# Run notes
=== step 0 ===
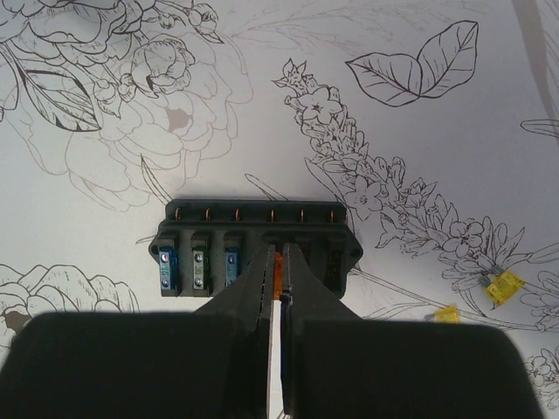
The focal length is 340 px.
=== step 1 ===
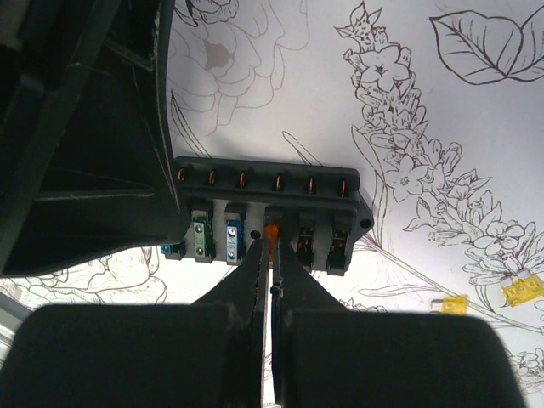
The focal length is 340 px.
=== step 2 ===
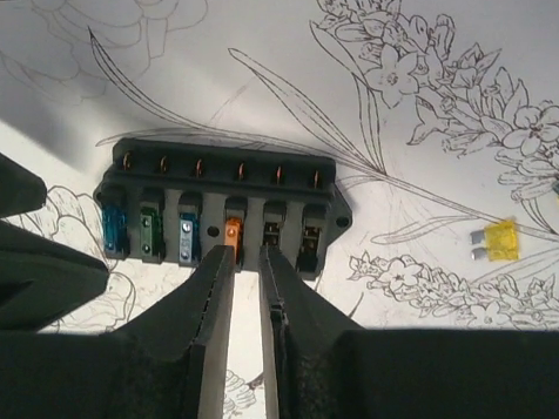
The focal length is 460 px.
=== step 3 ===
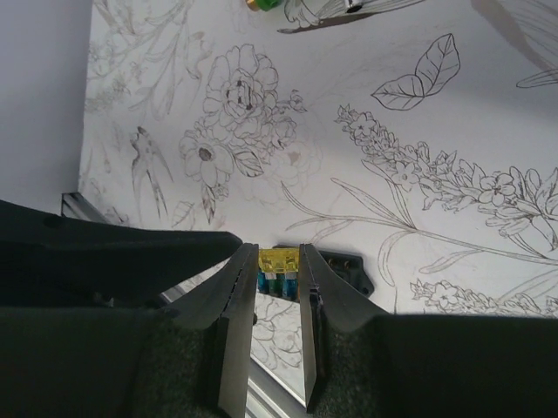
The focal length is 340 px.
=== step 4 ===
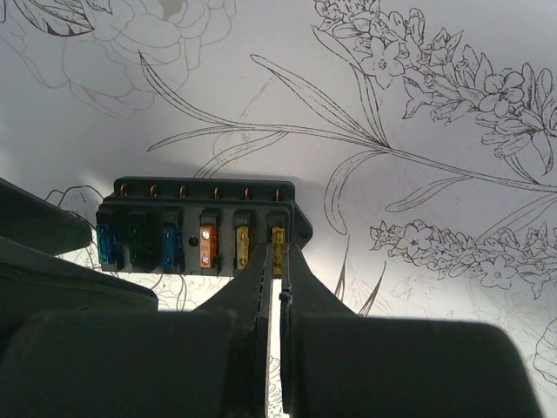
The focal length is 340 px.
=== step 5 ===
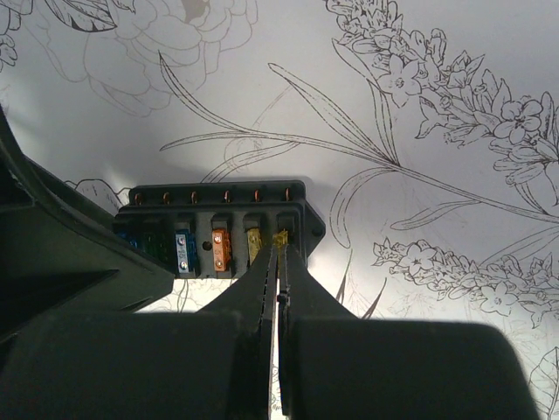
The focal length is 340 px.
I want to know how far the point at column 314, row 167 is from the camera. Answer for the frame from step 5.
The point at column 314, row 167 sits about 0.179 m away.
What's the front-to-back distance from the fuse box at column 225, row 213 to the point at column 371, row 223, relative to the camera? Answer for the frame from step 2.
Approximately 0.037 m.
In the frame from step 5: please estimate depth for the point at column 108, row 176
Its depth is about 0.189 m.
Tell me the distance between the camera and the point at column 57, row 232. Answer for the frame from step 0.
I'd say 0.189 m.
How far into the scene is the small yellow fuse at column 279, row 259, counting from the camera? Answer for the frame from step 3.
Depth: 0.154 m.
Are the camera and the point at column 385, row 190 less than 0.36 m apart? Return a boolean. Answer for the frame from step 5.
True
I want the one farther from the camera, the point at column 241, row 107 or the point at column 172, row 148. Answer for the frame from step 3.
That's the point at column 172, row 148.
